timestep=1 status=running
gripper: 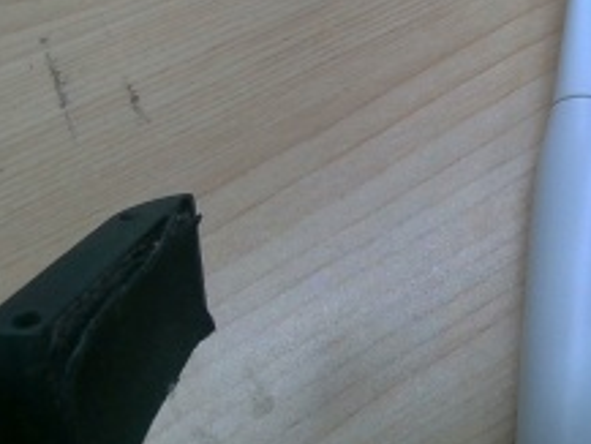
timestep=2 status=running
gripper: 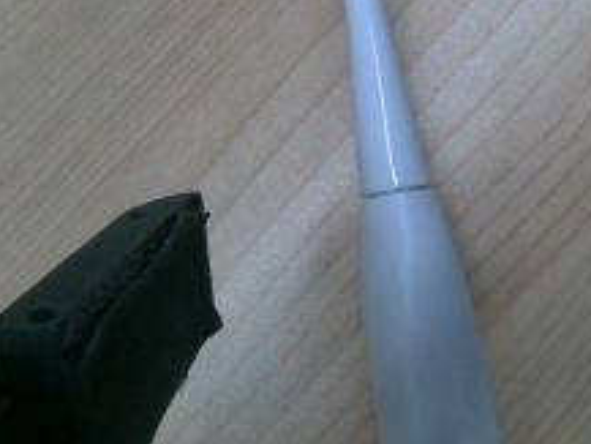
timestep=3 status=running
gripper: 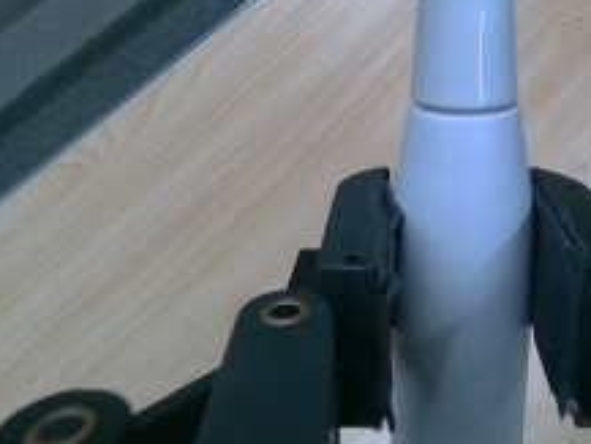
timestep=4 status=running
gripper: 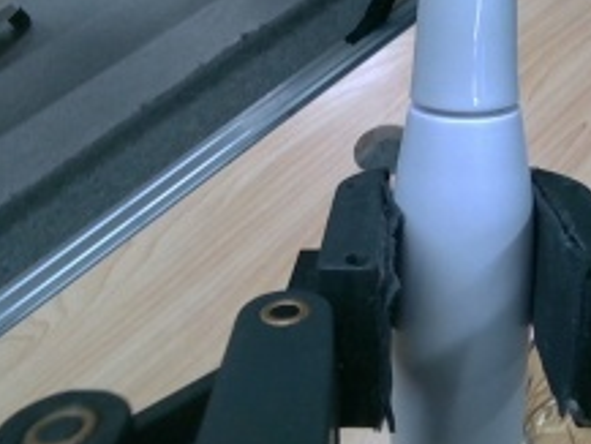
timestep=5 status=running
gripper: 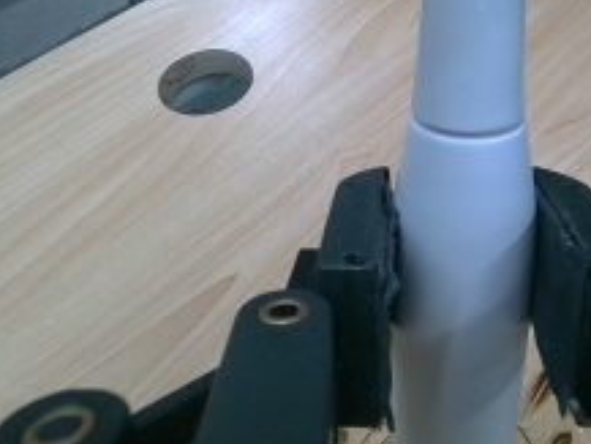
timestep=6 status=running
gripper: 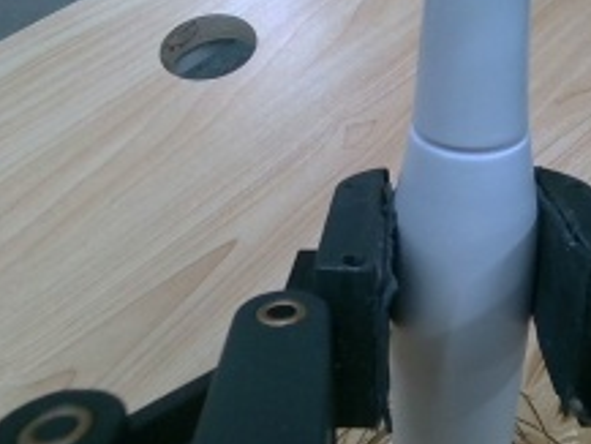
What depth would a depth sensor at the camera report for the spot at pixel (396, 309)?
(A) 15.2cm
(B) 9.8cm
(B) 9.8cm
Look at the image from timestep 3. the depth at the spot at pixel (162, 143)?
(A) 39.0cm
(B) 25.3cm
(A) 39.0cm
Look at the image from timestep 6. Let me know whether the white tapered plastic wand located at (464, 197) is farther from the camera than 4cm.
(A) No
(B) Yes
(B) Yes
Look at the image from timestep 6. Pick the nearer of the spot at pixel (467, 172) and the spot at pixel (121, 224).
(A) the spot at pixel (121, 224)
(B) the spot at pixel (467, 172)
(B) the spot at pixel (467, 172)
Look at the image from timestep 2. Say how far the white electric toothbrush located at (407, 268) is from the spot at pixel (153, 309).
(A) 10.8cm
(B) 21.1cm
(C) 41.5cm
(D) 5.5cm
(D) 5.5cm
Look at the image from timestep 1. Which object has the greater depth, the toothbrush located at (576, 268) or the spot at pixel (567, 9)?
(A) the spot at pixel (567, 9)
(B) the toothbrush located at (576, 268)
(A) the spot at pixel (567, 9)
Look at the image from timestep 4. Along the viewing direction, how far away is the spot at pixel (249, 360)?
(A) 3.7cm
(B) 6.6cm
(B) 6.6cm
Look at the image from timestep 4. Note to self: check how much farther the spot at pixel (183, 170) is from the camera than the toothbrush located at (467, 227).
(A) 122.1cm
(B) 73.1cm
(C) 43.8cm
(A) 122.1cm
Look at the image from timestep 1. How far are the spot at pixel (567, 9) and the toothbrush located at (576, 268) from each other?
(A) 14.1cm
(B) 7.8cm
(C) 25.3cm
(B) 7.8cm
